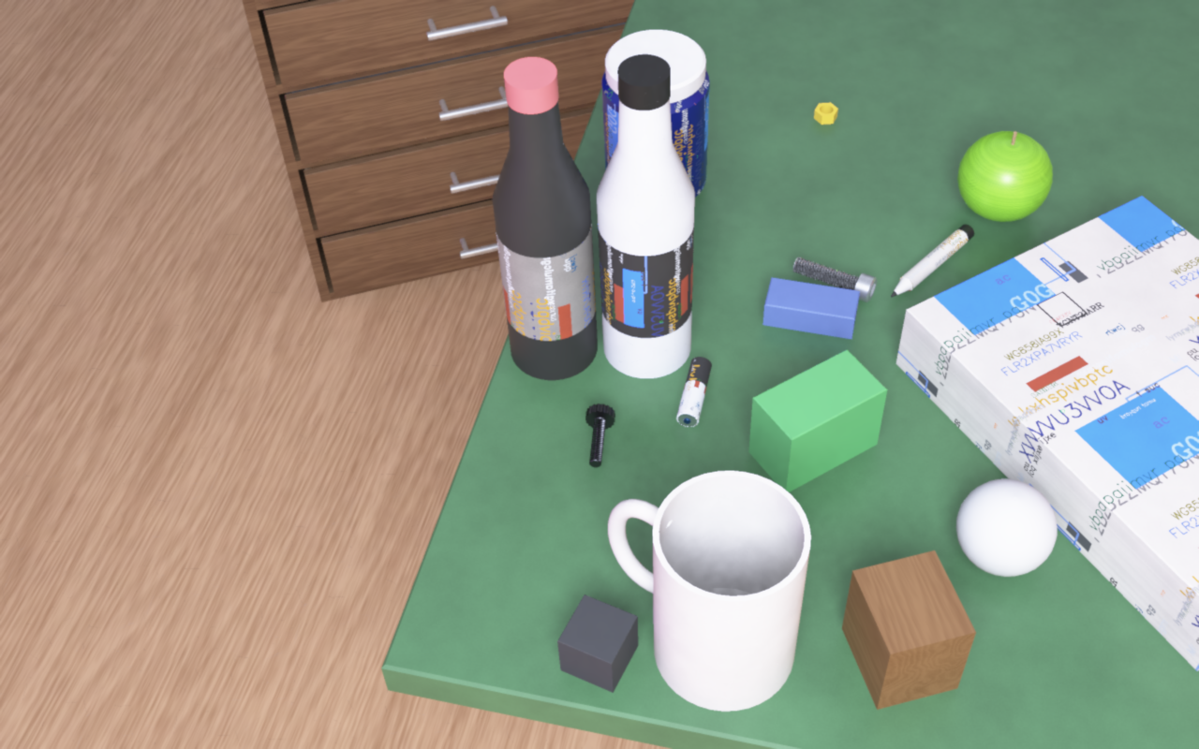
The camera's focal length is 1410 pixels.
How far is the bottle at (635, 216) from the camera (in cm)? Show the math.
Real size ~ 5.8 cm
Edge pixels: (598, 216), (693, 216)
Apparent size = 693 - 598 = 95 px
Depth = focal length * real size / apparent size = 1410 * 5.8 / 95 = 86.1 cm
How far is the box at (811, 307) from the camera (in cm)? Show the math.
Real size ~ 6.2 cm
Edge pixels: (765, 300), (856, 315)
Apparent size = sqrt((856 - 765)**2 + (315 - 300)**2) = 92 px
Depth = focal length * real size / apparent size = 1410 * 6.2 / 92 = 95.0 cm
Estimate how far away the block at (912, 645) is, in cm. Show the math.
Real size ~ 7.8 cm
Edge pixels: (890, 561), (926, 695)
Apparent size = sqrt((926 - 890)**2 + (695 - 561)**2) = 139 px
Depth = focal length * real size / apparent size = 1410 * 7.8 / 139 = 79.1 cm
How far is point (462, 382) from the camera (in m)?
1.97
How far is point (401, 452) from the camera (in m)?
1.90
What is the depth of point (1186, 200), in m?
1.04
